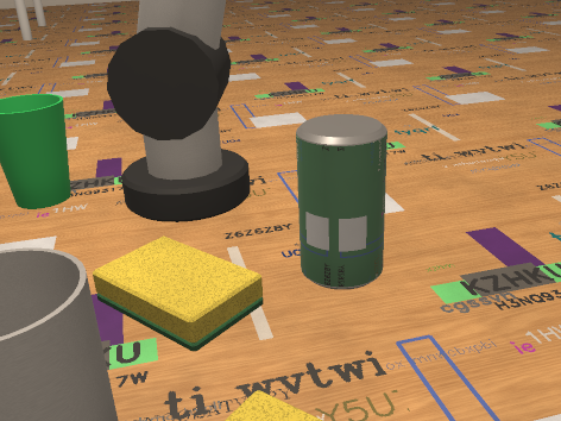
(1) Which has the larger distance to the camera, the can at 341,199 or the surface at 458,123?
Options: the can at 341,199 | the surface at 458,123
Solution: the surface at 458,123
(2) How much is the distance from the can at 341,199 to the surface at 24,186?
Options: 36.1 cm | 66.3 cm
Solution: 36.1 cm
(3) Pick the nearer of the surface at 542,48 and the surface at 24,186.
Options: the surface at 24,186 | the surface at 542,48
Solution: the surface at 24,186
(4) Please identify which of the surface at 519,266 and the surface at 287,233 is nearest the camera.
Options: the surface at 519,266 | the surface at 287,233
Solution: the surface at 519,266
(5) please estimate depth for the surface at 537,272
Options: 28.9 cm | 45.5 cm
Solution: 45.5 cm
(6) depth of the surface at 84,306
Options: 14.9 cm | 4.3 cm | 8.0 cm | 27.6 cm
Solution: 27.6 cm
